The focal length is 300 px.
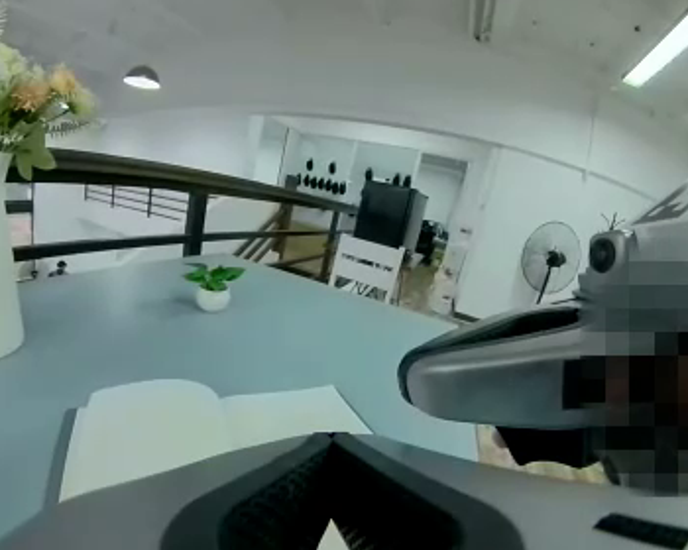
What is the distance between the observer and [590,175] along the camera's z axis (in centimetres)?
284.9

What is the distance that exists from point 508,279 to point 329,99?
3.228m

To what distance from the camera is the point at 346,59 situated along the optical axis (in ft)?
11.434

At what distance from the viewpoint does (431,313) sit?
3597 mm

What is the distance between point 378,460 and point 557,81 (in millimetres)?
4393

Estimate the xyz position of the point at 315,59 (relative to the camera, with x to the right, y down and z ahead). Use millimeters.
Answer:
(-358, -2968, 3593)

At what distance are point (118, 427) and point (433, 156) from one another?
18.822 ft

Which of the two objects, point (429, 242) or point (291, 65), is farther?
point (429, 242)

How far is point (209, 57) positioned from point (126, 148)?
8.221 feet

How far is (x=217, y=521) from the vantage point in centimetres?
4.5

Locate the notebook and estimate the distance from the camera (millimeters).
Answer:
(197, 423), 257 millimeters

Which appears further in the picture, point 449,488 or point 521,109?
point 521,109

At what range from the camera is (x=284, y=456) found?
0.272 ft

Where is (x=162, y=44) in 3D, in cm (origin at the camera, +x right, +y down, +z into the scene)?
(-287.8, -380.4, 365.8)

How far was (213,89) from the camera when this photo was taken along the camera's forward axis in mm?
4040

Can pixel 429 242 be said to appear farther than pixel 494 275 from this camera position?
Yes

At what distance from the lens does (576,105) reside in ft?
9.075

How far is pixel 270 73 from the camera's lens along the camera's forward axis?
12.444 ft
